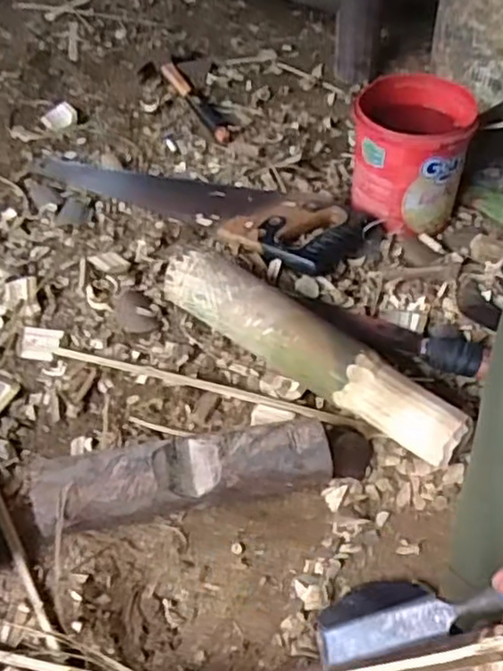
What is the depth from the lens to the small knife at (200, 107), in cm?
105.4
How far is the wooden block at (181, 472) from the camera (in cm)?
65.0
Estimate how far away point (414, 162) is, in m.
0.776
